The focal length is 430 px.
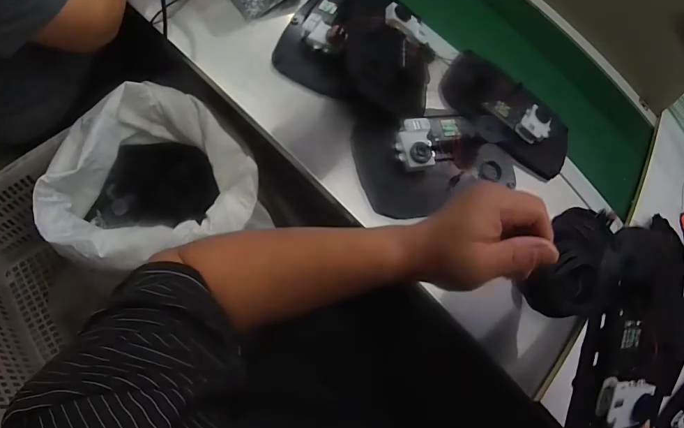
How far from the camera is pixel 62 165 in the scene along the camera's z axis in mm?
518

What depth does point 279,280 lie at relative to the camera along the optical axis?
0.336 metres

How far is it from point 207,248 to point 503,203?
0.235 meters

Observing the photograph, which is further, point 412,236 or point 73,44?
point 73,44

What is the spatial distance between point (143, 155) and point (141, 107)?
83mm

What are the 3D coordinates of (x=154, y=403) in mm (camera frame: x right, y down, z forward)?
(-89, 95, 182)

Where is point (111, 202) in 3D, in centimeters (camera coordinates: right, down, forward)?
(-35.7, -1.6, 60.0)

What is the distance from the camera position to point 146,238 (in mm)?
483

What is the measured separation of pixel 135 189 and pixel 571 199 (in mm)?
669

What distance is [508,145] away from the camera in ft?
1.881

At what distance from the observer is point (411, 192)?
0.522 meters

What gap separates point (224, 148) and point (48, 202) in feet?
0.849

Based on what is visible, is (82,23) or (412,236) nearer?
(412,236)

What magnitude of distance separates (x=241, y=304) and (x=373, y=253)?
11.2cm

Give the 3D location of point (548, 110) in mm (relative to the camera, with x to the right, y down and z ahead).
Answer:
(326, -154, 600)

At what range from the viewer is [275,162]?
26.20 inches

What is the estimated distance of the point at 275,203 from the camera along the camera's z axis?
0.655 m

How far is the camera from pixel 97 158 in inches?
20.57

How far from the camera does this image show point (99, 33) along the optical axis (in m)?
0.504

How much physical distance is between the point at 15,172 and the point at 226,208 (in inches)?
15.77
